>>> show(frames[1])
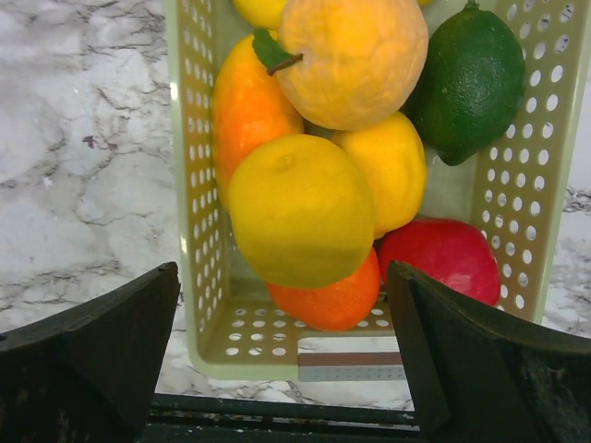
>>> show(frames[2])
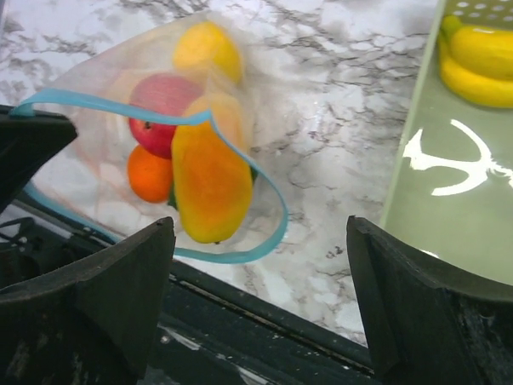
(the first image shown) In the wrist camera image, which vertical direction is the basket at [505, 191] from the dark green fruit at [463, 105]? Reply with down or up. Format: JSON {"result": "down"}
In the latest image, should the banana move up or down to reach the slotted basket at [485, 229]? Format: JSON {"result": "down"}
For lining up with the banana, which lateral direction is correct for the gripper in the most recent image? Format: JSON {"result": "right"}
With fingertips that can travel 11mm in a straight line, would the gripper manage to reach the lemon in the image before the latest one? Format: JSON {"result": false}
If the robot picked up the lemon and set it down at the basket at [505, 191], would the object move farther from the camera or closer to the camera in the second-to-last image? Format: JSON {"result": "farther"}
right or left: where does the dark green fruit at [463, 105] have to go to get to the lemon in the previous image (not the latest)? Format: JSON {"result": "left"}
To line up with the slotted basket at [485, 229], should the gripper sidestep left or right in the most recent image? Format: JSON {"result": "right"}
